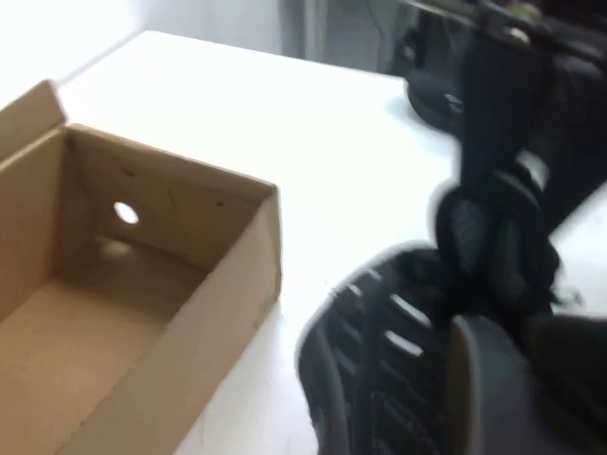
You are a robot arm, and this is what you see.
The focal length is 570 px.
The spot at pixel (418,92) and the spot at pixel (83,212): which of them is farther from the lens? spot at pixel (418,92)
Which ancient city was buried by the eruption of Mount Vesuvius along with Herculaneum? Pompeii was buried along with Herculaneum in AD 79.
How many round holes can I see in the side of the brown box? There is one round hole visible.
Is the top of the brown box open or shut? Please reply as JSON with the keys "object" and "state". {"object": "brown box", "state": "open"}
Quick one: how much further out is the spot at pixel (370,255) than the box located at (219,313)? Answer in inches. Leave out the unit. 5.8
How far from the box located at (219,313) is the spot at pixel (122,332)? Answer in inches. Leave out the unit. 5.1
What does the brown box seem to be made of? It seems to be made of cardboard.
